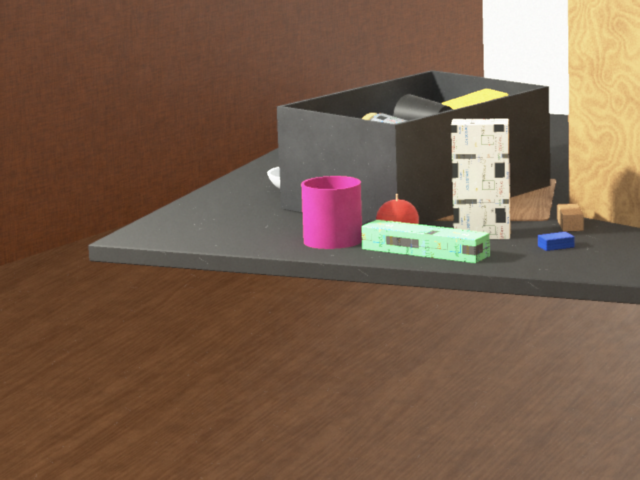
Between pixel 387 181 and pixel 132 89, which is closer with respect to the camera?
pixel 387 181

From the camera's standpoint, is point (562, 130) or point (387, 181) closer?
point (387, 181)

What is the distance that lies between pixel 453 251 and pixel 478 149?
182 millimetres

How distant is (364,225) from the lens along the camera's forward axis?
368.3 cm

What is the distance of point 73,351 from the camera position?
21.046 ft

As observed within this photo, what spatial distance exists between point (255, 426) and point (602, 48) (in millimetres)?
2239

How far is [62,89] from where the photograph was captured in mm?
7433

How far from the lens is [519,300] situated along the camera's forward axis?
673.6 centimetres

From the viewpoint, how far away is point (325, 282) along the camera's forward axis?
699.1 cm

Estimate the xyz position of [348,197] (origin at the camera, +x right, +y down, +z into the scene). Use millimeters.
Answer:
(44, -65, 3686)

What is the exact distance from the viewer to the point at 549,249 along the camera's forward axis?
11.935 ft

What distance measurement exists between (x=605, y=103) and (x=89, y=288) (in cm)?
347.0

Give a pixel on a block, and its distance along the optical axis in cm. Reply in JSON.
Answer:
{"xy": [556, 241], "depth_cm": 363.9}

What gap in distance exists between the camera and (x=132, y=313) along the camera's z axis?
22.143 ft

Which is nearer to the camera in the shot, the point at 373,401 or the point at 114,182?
the point at 373,401

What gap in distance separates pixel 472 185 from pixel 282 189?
1.256ft

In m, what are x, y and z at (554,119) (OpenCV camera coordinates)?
(0.445, -0.229, 4.577)

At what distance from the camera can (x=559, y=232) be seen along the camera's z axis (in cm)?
374.5
